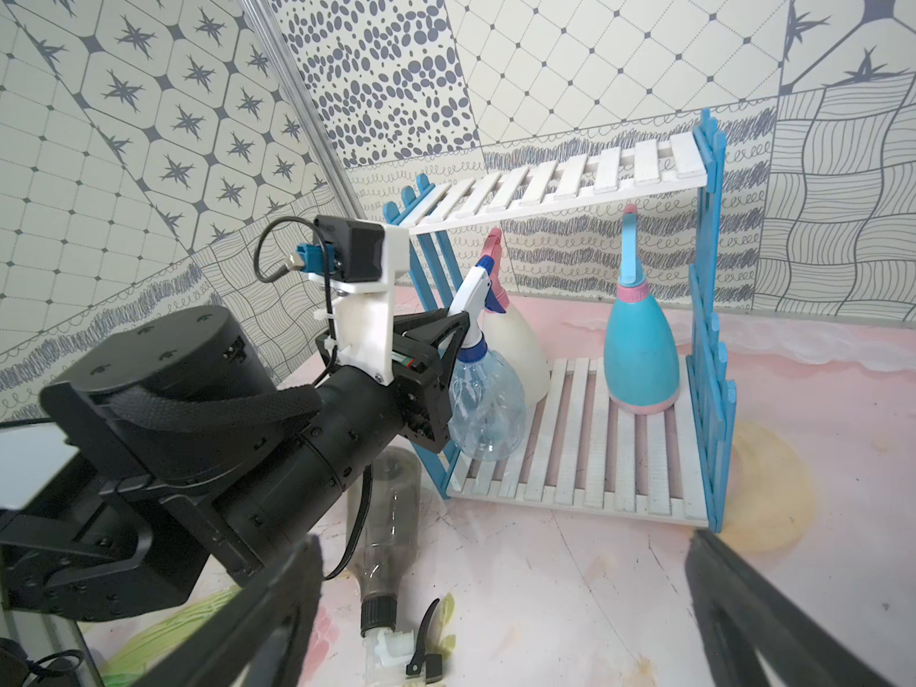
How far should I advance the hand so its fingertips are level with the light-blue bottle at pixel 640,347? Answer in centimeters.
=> 29.7 centimeters
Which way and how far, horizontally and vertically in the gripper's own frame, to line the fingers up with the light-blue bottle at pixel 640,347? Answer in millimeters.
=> right by 145 millimeters and down by 104 millimeters
